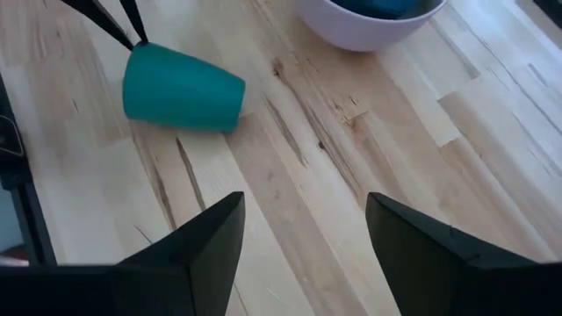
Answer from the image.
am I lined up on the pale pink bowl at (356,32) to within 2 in No
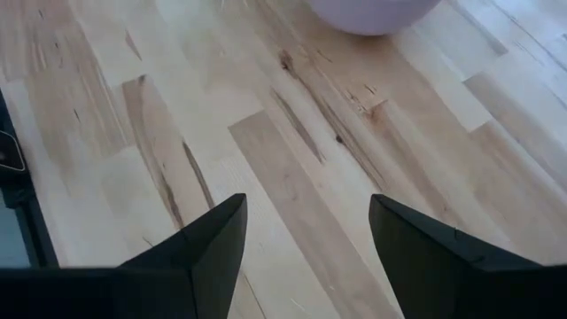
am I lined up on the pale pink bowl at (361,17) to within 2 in No
